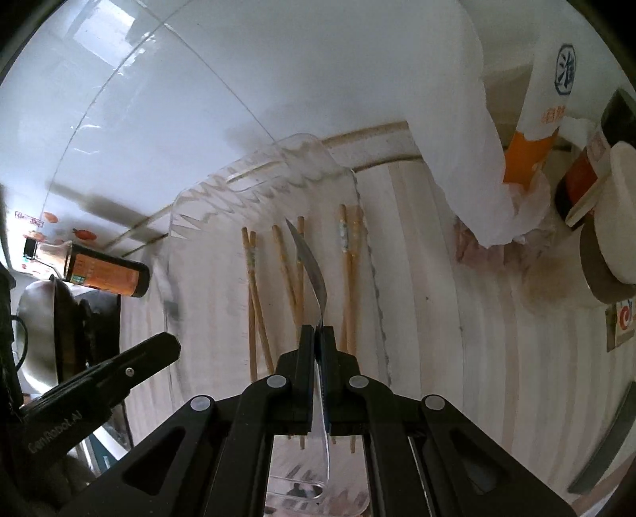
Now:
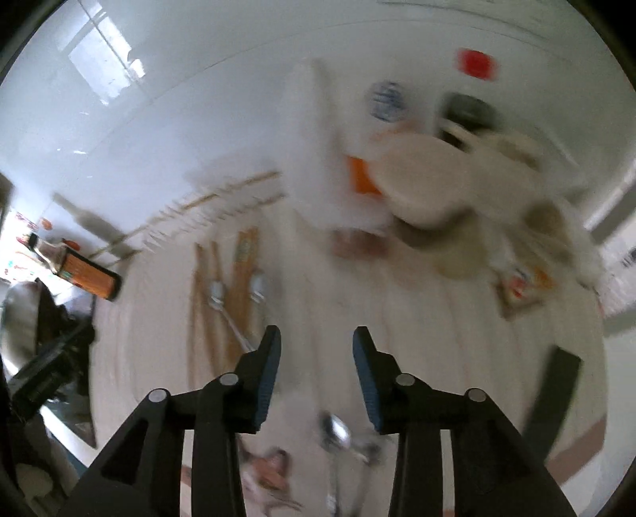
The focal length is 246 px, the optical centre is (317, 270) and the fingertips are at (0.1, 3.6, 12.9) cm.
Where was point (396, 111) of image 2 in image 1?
[568, 83]
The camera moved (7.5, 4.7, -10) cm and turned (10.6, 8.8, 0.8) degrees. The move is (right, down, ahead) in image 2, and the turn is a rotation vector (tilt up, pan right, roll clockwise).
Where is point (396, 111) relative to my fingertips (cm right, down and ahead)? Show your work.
Same point in image 1: (568, 83)
Lens distortion: too large to triangulate
Depth ~ 19.7 cm
Right of the camera ~ 7.8 cm
Down from the camera ~ -15.8 cm
Offset = (right, down, depth) - fingertips = (7.8, -15.8, 19.7) - (0.1, 3.6, 12.9) = (7.7, -19.4, 6.8) cm
Between the fingers? no
